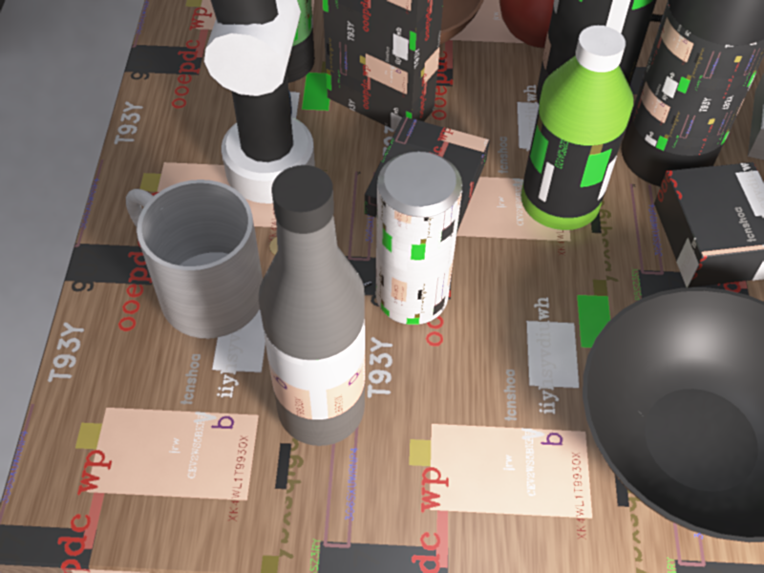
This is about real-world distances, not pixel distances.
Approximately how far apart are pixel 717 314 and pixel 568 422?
0.417 feet

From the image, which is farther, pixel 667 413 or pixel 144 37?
pixel 144 37

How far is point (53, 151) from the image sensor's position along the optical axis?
78.37 inches

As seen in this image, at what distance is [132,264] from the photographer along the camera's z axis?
0.72 meters

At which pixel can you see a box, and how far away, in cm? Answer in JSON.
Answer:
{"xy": [714, 222], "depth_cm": 69.5}

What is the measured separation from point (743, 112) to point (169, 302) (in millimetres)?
510

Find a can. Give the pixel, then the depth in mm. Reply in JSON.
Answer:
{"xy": [415, 235], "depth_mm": 597}

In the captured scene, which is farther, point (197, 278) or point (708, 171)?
point (708, 171)

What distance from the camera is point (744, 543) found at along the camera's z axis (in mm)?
602

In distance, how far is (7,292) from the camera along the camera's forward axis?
1790 millimetres

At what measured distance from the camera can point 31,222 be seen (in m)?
1.89

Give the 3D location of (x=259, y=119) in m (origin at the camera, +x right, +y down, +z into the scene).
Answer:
(-0.089, -0.121, 0.691)

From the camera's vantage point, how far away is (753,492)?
615mm

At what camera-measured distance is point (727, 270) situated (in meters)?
0.70

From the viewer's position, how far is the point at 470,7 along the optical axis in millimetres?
850

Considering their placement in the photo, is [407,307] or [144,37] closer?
[407,307]

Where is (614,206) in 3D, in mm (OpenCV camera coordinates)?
(185, -63, 754)

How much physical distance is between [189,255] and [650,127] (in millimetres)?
365

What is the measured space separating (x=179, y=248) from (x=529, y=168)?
0.883ft
